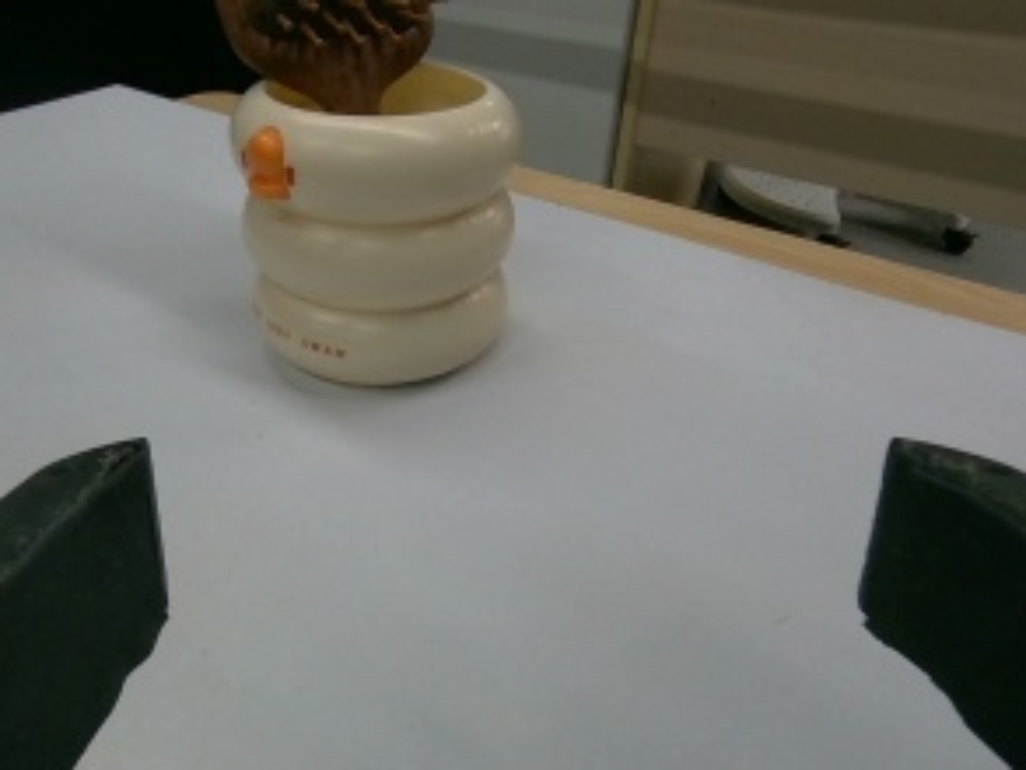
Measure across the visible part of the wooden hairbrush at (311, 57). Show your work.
Actual size ≈ 6.4 cm
Opposite edges: (243, 57), (421, 57)
Size in the image = 421 - 243 = 178 px
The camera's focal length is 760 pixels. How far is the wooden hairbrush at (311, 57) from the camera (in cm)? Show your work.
Depth = focal length * actual size / size in the image = 760 * 6.4 / 178 = 27.3 cm
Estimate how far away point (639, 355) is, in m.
0.32
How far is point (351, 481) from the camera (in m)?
0.25
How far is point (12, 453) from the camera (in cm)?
25.6
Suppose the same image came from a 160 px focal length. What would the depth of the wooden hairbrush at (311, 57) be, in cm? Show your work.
Depth = focal length * actual size / size in the image = 160 * 6.4 / 178 = 5.8 cm
